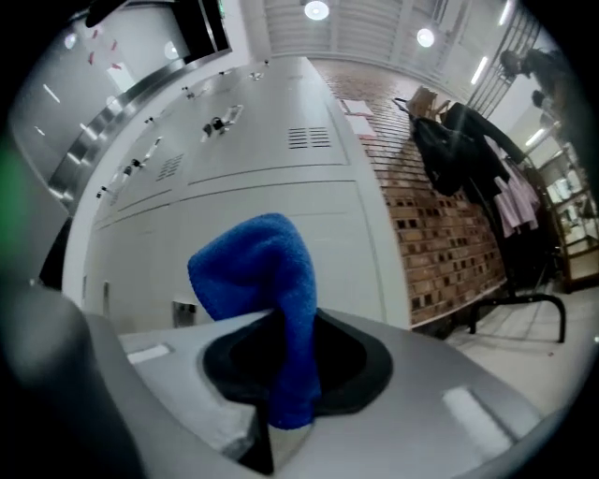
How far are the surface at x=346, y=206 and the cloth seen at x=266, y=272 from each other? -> 11.7 centimetres.
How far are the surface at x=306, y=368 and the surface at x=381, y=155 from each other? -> 105.6 centimetres.
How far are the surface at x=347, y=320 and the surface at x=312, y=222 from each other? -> 10.6 centimetres.
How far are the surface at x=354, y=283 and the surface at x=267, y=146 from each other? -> 23.4 centimetres.
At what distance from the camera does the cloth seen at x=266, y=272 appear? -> 10.2 centimetres.
